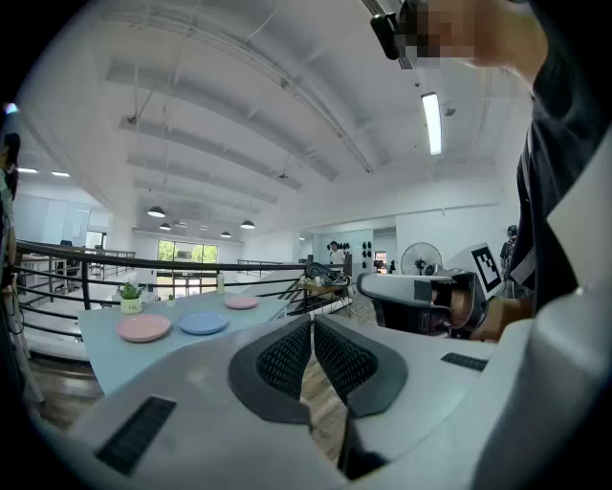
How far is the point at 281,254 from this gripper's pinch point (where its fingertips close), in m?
5.737

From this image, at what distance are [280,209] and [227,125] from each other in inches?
144.95

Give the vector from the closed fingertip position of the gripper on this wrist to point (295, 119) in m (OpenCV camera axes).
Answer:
(-0.288, -2.452, 2.158)

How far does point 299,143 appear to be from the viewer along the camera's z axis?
2.949 metres

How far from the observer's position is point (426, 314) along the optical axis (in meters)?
0.137

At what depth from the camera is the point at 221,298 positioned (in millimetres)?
1045

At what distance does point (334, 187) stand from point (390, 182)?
1.659m

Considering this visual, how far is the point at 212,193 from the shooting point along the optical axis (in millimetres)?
4978

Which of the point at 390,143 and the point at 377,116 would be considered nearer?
the point at 377,116

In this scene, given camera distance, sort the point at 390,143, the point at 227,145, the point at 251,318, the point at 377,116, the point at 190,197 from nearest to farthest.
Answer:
the point at 251,318
the point at 377,116
the point at 390,143
the point at 227,145
the point at 190,197

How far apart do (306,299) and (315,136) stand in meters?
3.312

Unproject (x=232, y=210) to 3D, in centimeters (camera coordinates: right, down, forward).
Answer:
(-361.8, -158.5, 626.8)

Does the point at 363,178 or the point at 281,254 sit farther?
the point at 281,254

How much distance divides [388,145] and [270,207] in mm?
5127

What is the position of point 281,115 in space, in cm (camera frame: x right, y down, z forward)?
(-52.6, -242.3, 217.1)

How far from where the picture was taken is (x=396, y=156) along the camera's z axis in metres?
2.854

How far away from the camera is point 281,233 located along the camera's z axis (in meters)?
5.800

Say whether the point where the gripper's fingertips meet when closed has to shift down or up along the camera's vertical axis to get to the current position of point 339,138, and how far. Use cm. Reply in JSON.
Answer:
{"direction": "up", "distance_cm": 203.4}

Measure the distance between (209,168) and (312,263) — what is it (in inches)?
170.14

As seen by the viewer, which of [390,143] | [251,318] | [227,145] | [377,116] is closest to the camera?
[251,318]

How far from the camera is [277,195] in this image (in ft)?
18.846

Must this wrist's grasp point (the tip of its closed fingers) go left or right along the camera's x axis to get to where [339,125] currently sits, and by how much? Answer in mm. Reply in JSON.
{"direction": "right", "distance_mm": 524}

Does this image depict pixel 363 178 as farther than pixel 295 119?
Yes

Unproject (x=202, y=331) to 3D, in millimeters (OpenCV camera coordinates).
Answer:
(-449, 369, 467)

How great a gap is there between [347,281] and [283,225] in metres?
4.030

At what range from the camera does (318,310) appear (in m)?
2.574

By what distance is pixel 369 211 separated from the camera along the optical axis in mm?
3368
